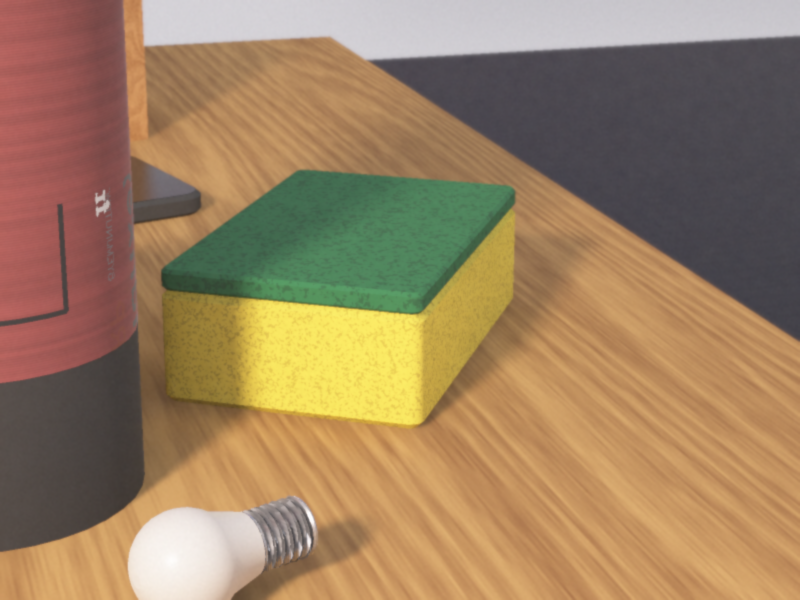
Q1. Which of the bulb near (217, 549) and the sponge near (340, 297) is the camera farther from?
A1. the sponge

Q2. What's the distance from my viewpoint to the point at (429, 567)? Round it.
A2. roughly 39cm

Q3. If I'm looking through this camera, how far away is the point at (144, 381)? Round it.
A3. roughly 49cm

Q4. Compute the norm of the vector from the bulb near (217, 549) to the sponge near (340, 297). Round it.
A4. roughly 11cm

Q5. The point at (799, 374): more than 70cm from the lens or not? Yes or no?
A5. no

